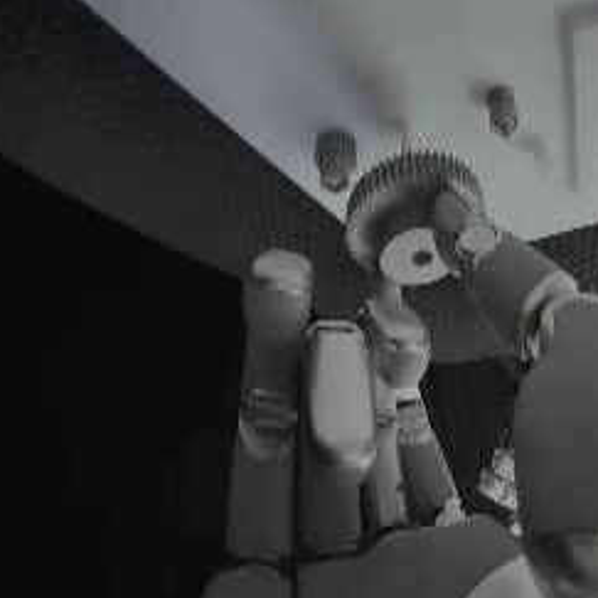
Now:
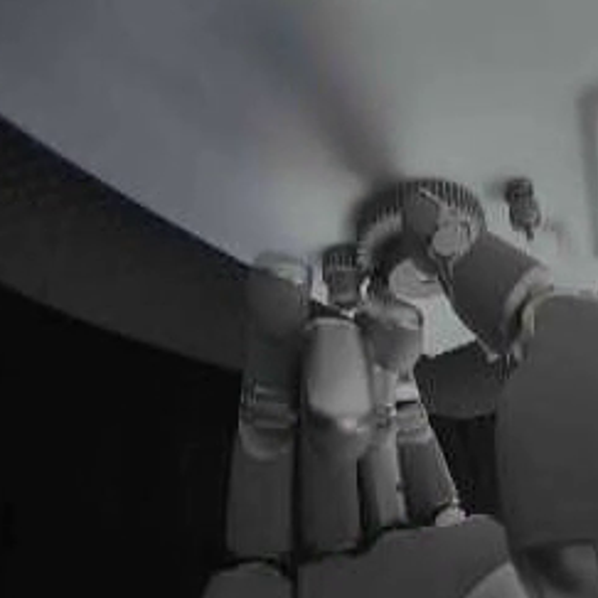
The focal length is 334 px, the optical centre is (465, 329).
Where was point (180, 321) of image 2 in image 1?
[170, 209]
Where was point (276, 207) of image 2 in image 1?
[280, 85]
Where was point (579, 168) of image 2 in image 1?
[556, 85]
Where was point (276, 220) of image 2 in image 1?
[278, 98]
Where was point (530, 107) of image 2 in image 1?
[514, 17]
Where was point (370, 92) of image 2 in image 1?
out of view
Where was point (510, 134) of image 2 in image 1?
[495, 40]
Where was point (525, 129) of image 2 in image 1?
[509, 37]
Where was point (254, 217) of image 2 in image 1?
[258, 93]
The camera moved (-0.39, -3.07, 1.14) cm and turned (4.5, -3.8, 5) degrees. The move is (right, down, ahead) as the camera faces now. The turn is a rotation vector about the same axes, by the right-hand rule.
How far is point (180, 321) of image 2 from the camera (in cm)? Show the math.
Same point in image 1: (170, 209)
Lens distortion: too large to triangulate
Depth by eye ~ 18.1 cm
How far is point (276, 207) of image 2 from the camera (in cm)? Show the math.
Same point in image 1: (280, 85)
Lens distortion: too large to triangulate
Depth by eye ~ 12.2 cm
